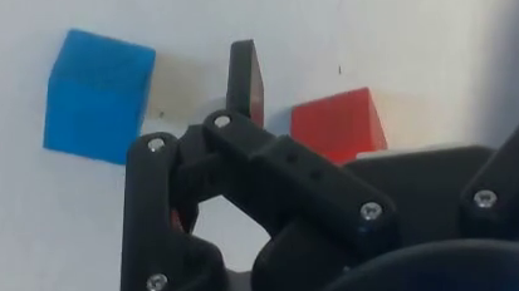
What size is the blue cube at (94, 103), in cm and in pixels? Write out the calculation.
True size ≈ 6.9 cm
Edge pixels: (83, 156), (109, 37)
Size in pixels = √((109 − 83)² + (156 − 37)²) = 122 px
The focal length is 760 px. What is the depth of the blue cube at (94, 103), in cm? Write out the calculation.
Distance from the camera = focal length × true size ÷ size in pixels = 760 × 6.9 ÷ 122 = 43.0 cm
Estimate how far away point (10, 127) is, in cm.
48.4
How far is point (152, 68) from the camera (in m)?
0.443
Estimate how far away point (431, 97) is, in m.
0.459
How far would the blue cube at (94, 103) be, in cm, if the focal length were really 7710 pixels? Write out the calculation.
Distance from the camera = focal length × true size ÷ size in pixels = 7710 × 6.9 ÷ 122 = 436.1 cm
